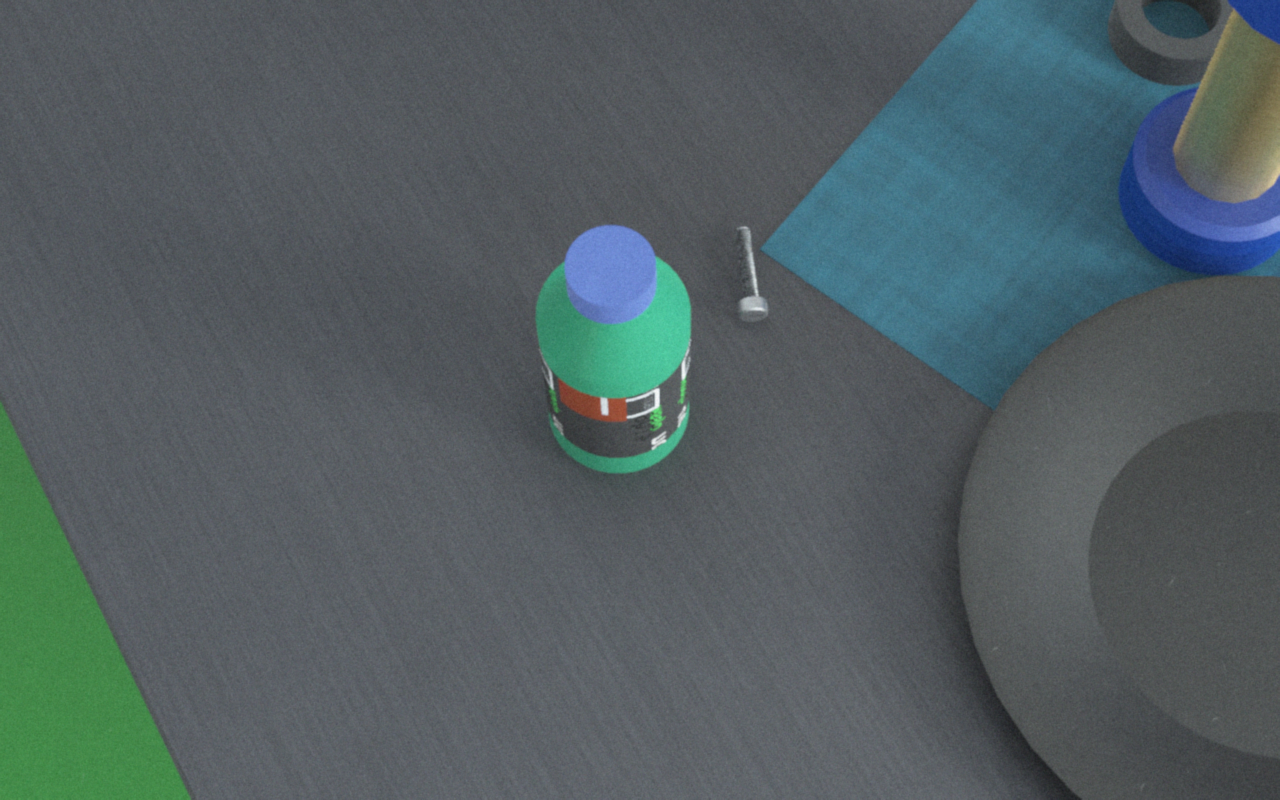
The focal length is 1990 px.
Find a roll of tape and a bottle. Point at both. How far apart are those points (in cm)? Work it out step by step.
Roll of tape: at (1163, 49), depth ≈ 79.3 cm
Bottle: at (615, 351), depth ≈ 66.3 cm
Difference in the image plane ≈ 25.0 cm
Depth difference = 79.3 - 66.3 = 13.0 cm
Total distance = sqrt(difference in the image plane^2 + depth difference^2) = sqrt(25.0^2 + 13.0^2) = 28.2 cm
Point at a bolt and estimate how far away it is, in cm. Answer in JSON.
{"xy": [751, 300], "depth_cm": 75.9}
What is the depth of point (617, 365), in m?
0.666
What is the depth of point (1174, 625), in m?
0.711
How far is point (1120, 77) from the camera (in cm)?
81.1
